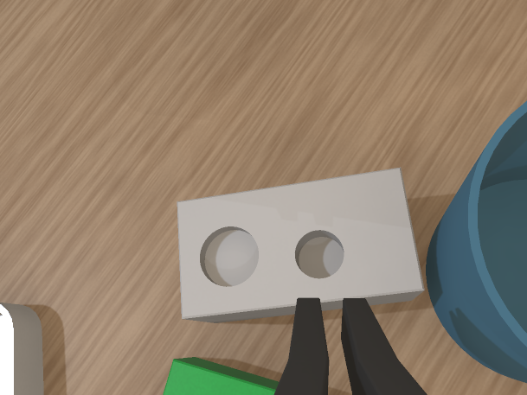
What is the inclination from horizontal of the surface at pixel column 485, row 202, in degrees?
0
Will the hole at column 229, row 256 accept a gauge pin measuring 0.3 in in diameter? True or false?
True
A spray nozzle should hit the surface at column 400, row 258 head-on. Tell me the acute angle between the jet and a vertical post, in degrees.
0
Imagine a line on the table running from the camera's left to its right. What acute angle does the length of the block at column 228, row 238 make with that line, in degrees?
5
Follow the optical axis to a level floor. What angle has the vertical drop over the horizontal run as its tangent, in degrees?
69
